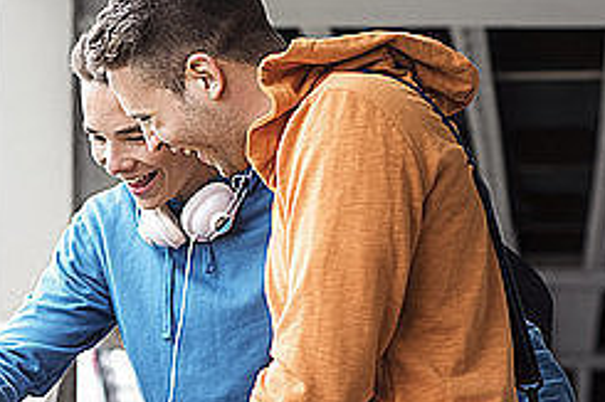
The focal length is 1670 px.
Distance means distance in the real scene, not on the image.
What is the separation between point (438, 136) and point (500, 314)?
0.28m

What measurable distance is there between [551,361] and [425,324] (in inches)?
28.9

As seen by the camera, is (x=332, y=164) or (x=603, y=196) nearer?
(x=332, y=164)

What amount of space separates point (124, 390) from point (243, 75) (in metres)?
3.67

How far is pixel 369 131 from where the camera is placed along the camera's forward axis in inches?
88.4

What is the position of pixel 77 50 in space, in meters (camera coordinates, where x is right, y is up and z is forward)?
(-0.40, 0.27, 2.99)

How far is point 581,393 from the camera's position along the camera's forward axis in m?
24.8

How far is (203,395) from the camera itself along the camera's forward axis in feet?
10.5

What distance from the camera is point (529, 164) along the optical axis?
11305 mm

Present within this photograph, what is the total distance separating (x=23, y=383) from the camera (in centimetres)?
333

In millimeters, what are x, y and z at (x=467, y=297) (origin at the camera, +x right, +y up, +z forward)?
(227, -133, 2335)

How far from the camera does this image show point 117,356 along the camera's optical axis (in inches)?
257

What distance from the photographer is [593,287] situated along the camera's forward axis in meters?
15.3

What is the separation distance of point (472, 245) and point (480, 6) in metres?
5.04

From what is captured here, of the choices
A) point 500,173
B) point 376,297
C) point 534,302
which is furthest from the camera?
point 500,173

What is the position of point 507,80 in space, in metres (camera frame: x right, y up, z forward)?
(1.14, 0.67, 9.61)

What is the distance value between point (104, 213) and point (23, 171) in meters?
3.57

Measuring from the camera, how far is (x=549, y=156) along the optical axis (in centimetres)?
1111

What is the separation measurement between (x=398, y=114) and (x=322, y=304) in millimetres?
279

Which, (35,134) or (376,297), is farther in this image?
(35,134)

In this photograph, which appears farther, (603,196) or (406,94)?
(603,196)

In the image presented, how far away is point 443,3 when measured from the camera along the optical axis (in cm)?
725

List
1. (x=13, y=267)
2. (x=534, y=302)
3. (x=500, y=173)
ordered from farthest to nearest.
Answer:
(x=500, y=173)
(x=13, y=267)
(x=534, y=302)
